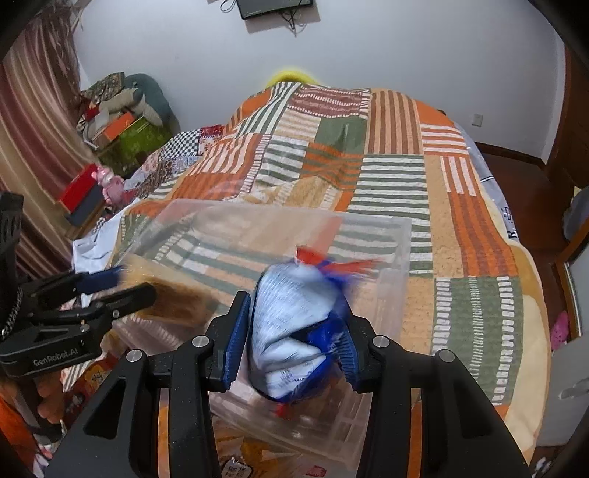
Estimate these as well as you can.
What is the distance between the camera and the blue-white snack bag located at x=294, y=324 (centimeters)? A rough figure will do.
I'd say 9 centimeters.

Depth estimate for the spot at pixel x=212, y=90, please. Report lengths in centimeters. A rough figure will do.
The depth is 120 centimeters.

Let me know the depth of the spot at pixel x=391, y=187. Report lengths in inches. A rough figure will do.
Depth: 13 inches.

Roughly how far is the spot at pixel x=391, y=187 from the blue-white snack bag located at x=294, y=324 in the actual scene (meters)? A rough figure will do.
Looks like 0.33 meters.

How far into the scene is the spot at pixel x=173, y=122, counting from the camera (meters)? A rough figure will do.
About 1.42 meters.

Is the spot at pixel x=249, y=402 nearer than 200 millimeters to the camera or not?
Yes

